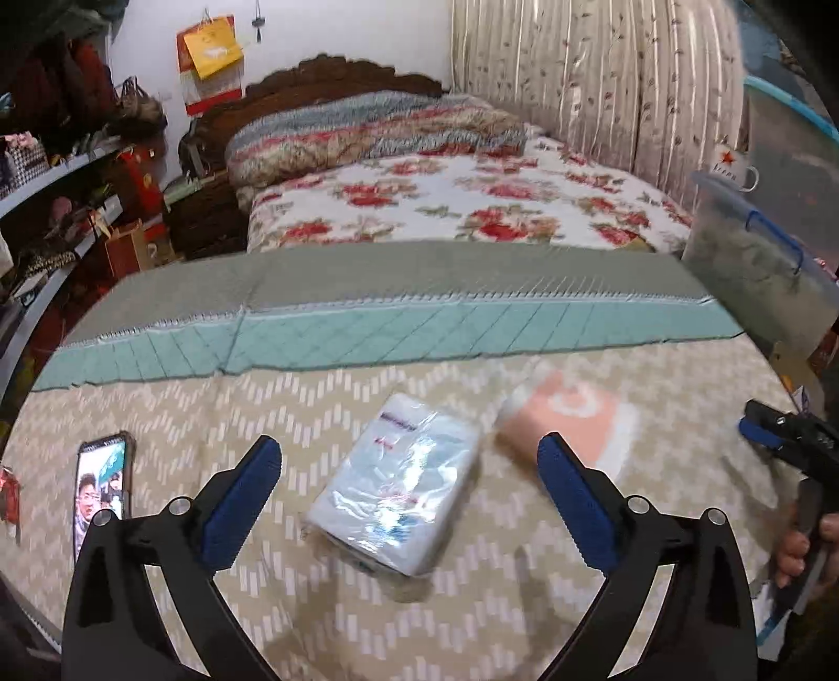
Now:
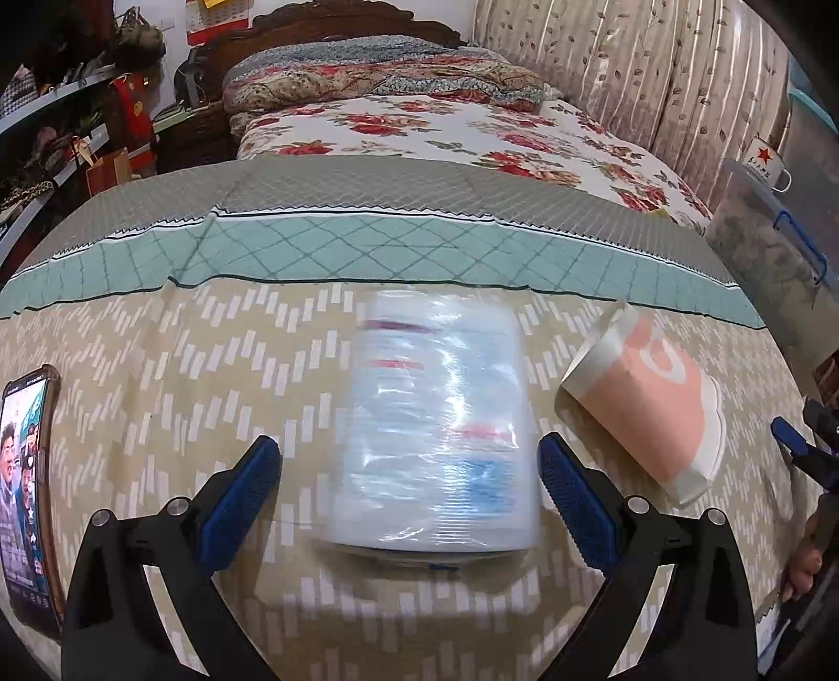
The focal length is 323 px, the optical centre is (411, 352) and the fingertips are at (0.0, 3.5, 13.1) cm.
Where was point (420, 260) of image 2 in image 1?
[399, 344]
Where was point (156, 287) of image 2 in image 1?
[206, 374]
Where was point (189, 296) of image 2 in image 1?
[235, 382]
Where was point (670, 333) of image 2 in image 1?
[616, 369]
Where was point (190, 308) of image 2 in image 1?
[238, 392]
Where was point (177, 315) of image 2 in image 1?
[228, 396]
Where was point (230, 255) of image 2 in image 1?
[261, 349]
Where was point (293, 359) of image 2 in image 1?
[313, 424]
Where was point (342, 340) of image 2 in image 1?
[344, 410]
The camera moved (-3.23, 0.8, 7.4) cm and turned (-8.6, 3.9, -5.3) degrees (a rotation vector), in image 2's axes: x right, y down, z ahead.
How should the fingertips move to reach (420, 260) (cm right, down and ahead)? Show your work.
Match in image 1: (399, 344)
Lens distortion: small
With the camera's turn undone = (399, 344) rotated by (8.6, -3.9, 5.3) degrees = (380, 293)
Disparity in x = 380 - 420 = -40 px
Pixels from centre = 380 - 411 = -31 px
Depth = (focal length * move right - pixels from centre * move ahead) / disparity = (323 * (-3.23) - (-31) * 7.4) / (-40) = (-1043.29 - (-229.4)) / (-40) = -813.89 / (-40) = 20.3 cm
Right of the camera ~ 0.6 cm
Down from the camera ~ -6.0 cm
Offset = (right, down, depth) - fingertips = (0.6, -6.0, 20.3) - (0.0, 3.5, 13.1) = (0.6, -9.5, 7.2) cm
Between the fingers? no
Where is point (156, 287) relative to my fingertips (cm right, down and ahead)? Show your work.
Match in image 1: (206, 374)
Lens distortion: too large to triangulate
Estimated depth ~ 15.5 cm
Right of the camera ~ -16.4 cm
Down from the camera ~ -4.2 cm
Offset = (right, down, depth) - fingertips = (-16.4, -4.2, 15.5) - (0.0, 3.5, 13.1) = (-16.4, -7.7, 2.4) cm
Between the fingers? no
